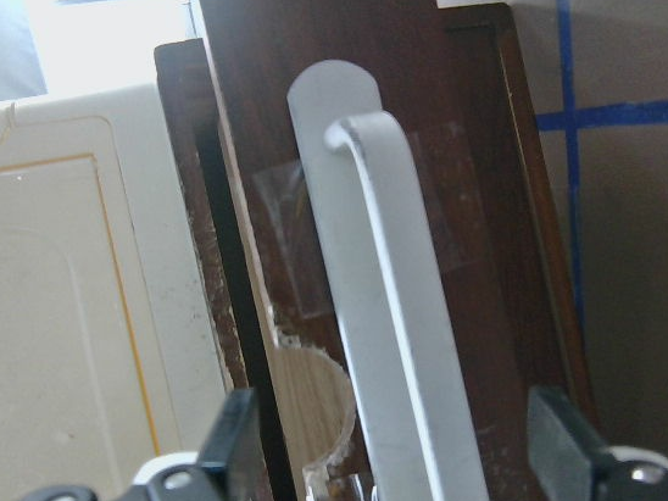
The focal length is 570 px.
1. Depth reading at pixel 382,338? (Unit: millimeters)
From the lens, pixel 382,338 is about 174 millimetres away.
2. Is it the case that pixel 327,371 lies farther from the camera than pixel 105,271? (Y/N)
N
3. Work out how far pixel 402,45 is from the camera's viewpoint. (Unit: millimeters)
The camera sees pixel 402,45 at a depth of 185 millimetres.
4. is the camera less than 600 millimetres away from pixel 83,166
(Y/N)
Y
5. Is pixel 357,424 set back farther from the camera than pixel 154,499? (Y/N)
Y
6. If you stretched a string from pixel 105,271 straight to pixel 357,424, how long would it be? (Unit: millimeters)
Pixel 105,271 and pixel 357,424 sit about 176 millimetres from each other.
